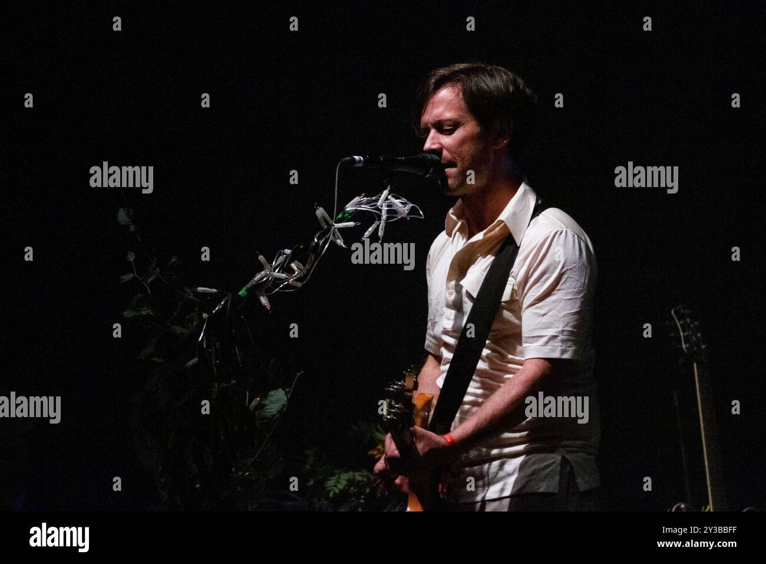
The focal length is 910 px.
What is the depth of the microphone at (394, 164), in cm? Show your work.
Opposite edges: (342, 158), (446, 169)
True span across the line of sight ≈ 34.0 cm
Span in the image = √((446 - 342)² + (169 - 158)²) = 105 px
Distance from the camera = focal length × true span / span in the image = 910 × 34.0 / 105 = 294.7 cm
